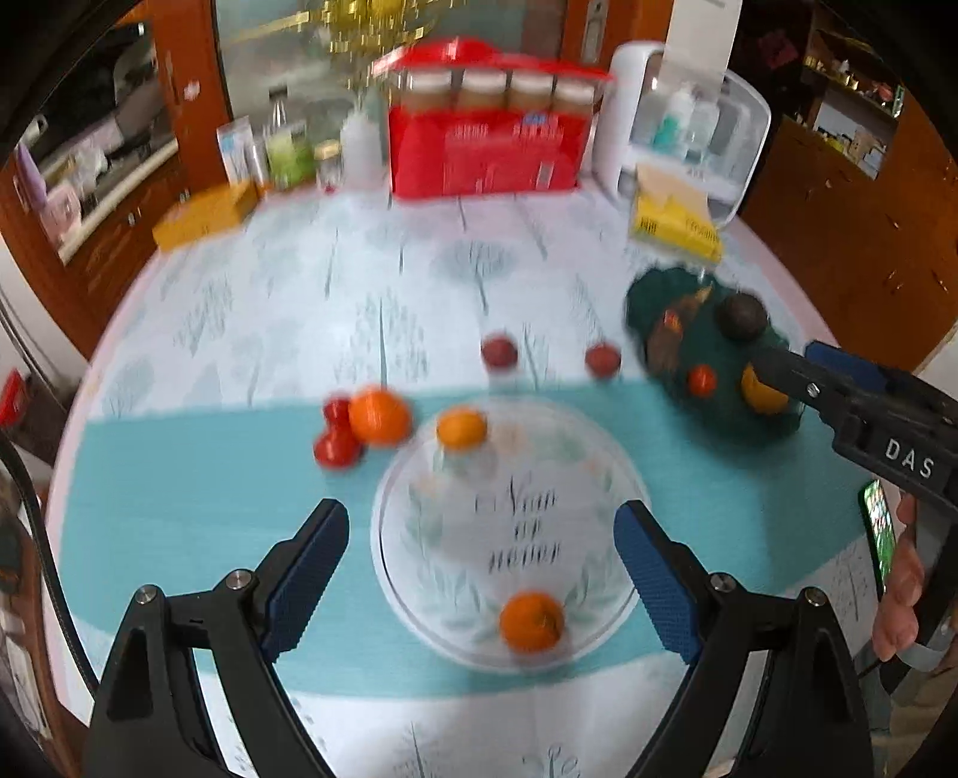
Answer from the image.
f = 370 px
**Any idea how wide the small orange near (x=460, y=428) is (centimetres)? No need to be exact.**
~4 centimetres

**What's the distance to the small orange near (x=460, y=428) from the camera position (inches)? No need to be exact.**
~10 inches

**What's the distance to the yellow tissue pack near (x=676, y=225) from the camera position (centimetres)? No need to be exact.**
~39 centimetres

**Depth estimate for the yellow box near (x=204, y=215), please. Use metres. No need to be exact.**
~0.40 metres

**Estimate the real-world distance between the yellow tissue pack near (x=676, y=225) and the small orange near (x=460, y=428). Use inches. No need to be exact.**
~16 inches

